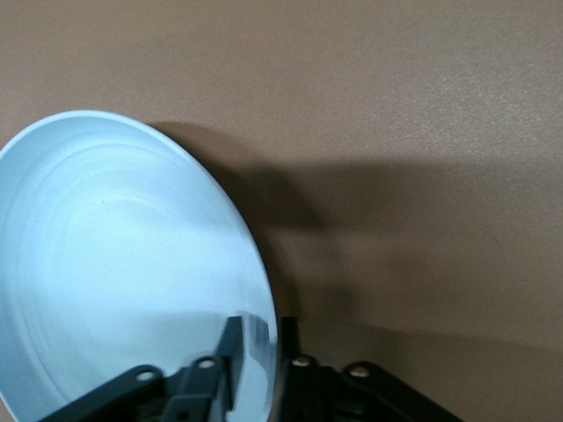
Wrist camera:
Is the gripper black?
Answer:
Yes, the gripper is black.
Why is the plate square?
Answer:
It's actually round.
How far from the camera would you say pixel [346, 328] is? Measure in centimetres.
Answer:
Pixel [346, 328] sits about 15.9 cm away.
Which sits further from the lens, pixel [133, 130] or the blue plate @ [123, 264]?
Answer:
The blue plate @ [123, 264] is further away.
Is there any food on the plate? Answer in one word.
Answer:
No
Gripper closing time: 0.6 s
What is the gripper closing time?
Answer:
The gripper closing time is 0.6 s.
